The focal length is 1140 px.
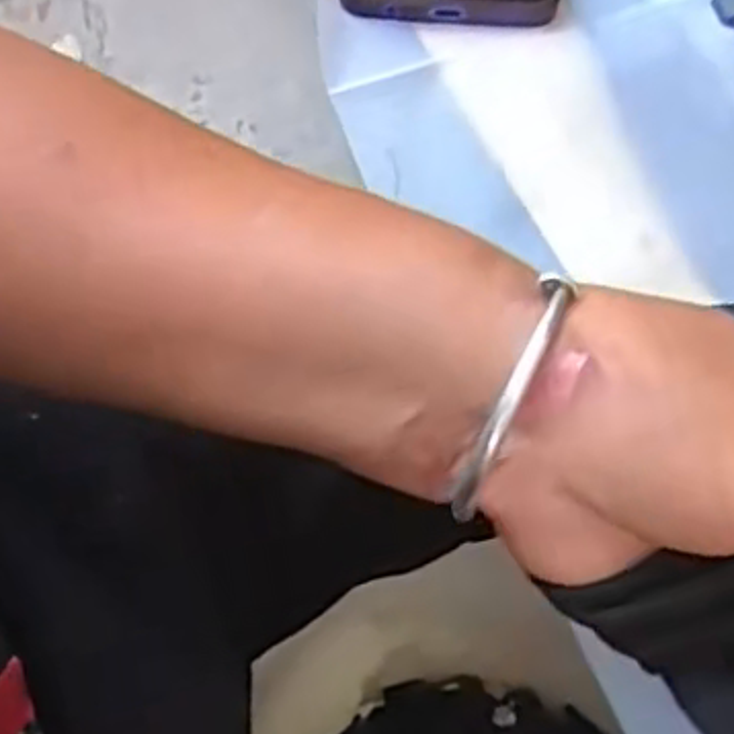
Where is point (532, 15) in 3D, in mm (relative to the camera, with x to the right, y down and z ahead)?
(57, -123, 396)

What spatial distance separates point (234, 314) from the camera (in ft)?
0.833

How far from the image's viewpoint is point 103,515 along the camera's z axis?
368 mm

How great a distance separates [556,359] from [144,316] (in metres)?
0.093

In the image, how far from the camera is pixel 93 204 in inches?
9.98

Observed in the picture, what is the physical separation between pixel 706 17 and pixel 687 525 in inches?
9.02

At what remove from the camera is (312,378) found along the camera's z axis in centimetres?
25.5

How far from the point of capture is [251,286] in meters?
0.251

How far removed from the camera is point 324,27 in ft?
1.292

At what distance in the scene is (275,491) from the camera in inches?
15.64

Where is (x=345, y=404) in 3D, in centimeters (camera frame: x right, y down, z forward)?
(-0.5, 0.8, 25.7)

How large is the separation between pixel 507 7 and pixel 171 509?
0.207m

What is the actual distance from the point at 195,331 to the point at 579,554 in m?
0.098

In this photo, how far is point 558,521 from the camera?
0.249 meters

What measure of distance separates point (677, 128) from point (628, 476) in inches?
7.03

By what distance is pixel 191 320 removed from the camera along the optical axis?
0.843ft

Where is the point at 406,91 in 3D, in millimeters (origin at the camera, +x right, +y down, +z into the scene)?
(13, -92, 378)
